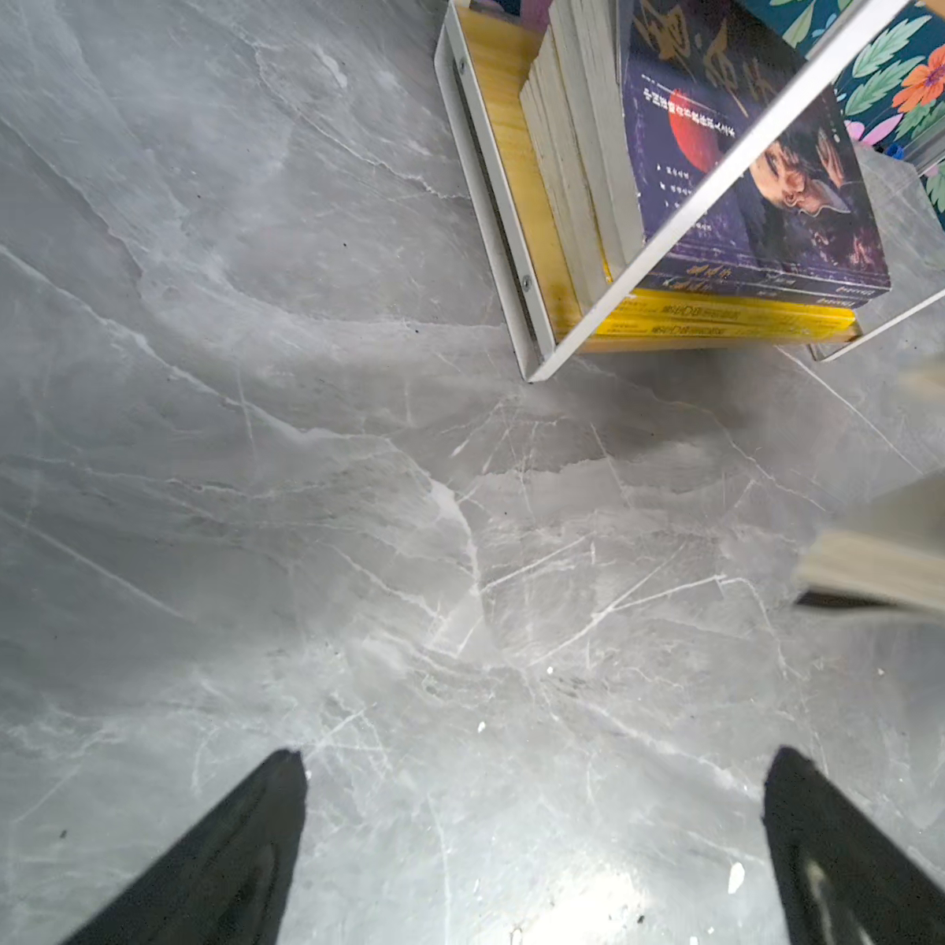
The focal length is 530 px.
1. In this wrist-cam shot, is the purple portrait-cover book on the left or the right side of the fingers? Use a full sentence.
To center on the purple portrait-cover book, the arm must translate right.
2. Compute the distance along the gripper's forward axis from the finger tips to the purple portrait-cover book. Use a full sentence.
In the gripper's forward direction, the gap from the tips to the purple portrait-cover book measures 25.1 centimeters.
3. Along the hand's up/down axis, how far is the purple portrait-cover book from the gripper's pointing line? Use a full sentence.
In the gripper's frame, the purple portrait-cover book sits relative to its pointing line, up or down, at 6.9 centimeters up.
